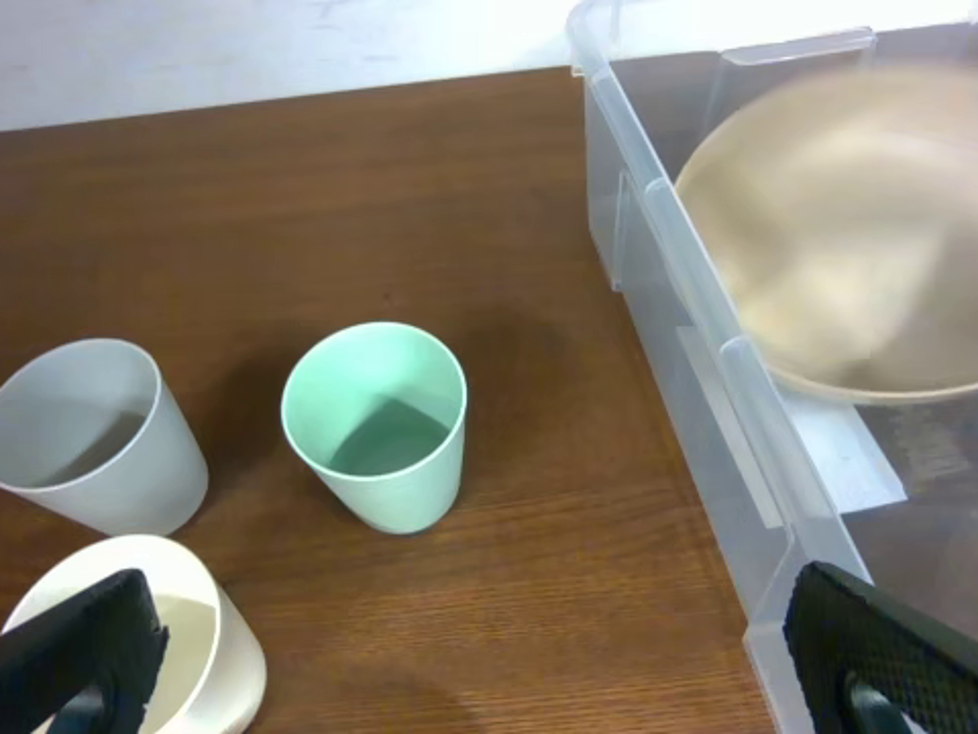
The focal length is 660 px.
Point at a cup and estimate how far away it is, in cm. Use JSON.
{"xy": [82, 441], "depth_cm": 32.7}
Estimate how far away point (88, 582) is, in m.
0.24
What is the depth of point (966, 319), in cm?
34.0
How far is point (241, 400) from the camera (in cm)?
37.9
